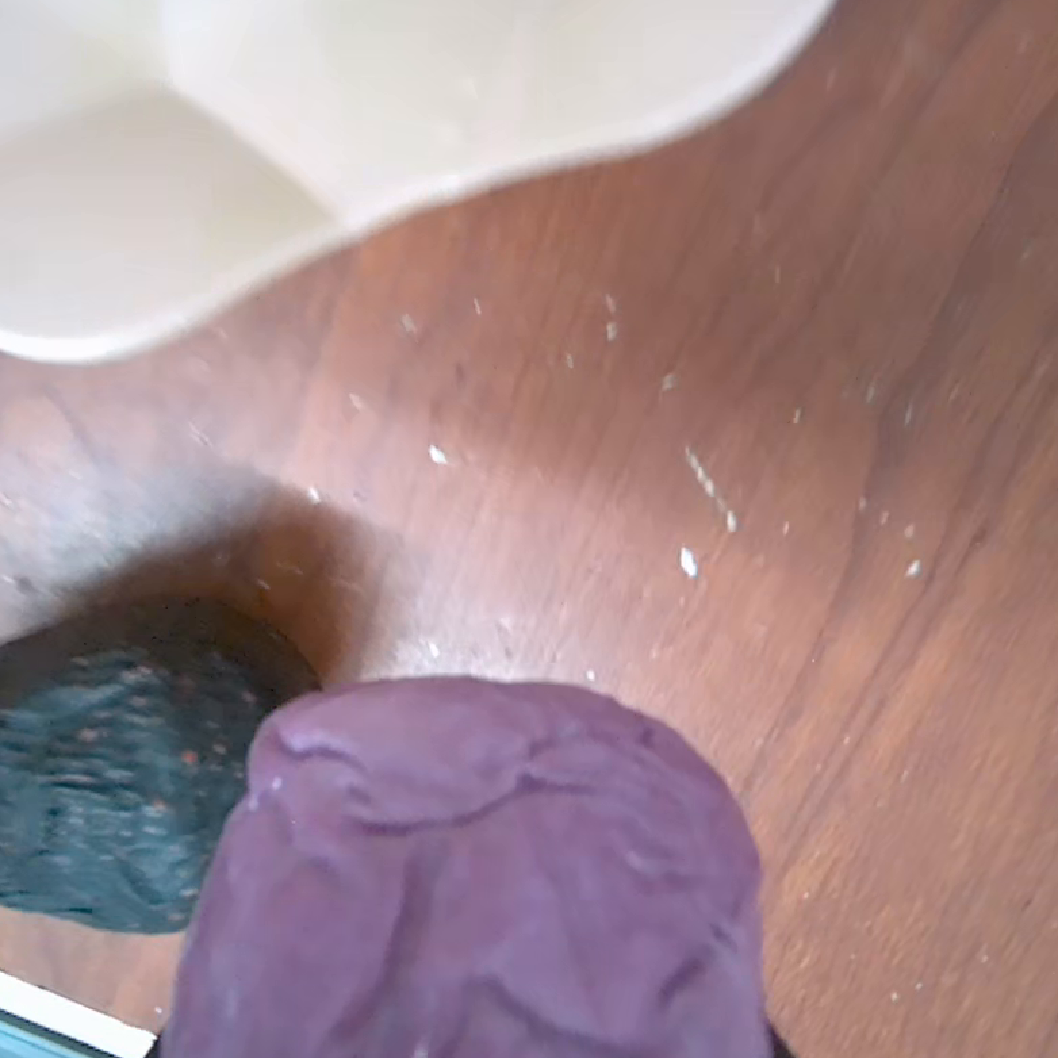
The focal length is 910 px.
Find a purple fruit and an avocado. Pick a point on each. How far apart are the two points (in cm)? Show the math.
Purple fruit: at (479, 927), depth: about 6.6 cm
Avocado: at (87, 788), depth: about 15.0 cm
Gap across the image: about 6.6 cm
Depth gap = 15.0 - 6.6 = 8.4 cm
Straight-line distance = sqrt(gap across the image^2 + depth gap^2) = sqrt(6.6^2 + 8.4^2) = 10.7 cm
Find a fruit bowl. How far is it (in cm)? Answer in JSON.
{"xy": [87, 54], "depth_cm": 14.9}
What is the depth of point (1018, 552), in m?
0.188
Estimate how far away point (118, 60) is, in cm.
14.9
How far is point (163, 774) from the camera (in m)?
0.149
